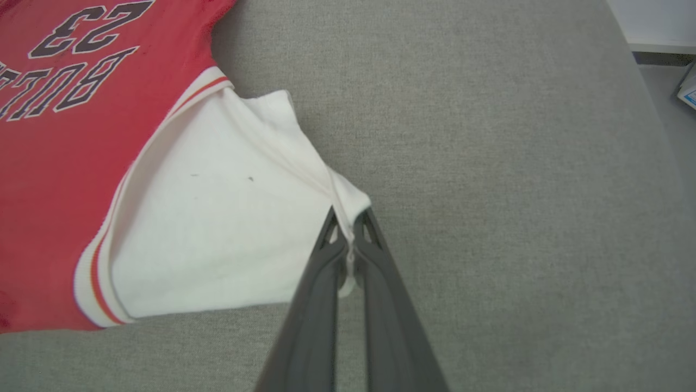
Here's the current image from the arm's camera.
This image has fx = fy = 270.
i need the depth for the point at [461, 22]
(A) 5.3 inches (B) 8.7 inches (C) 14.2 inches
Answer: B
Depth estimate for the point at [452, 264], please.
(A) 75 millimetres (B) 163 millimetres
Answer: B
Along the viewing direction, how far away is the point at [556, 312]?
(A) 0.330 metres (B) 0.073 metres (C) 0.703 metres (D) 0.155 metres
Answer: D
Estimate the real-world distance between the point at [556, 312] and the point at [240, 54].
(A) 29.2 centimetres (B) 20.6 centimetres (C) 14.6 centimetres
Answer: A
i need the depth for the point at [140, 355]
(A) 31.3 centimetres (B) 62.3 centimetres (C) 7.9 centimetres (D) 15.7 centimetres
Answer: D
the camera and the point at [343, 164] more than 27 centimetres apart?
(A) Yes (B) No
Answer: B
